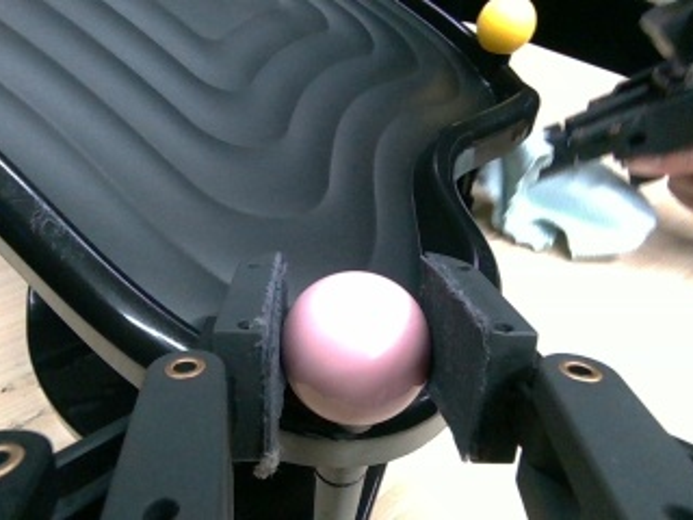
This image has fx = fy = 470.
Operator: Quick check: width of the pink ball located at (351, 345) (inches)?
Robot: about 1.1 inches
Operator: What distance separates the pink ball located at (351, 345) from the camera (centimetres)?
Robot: about 8.6 centimetres
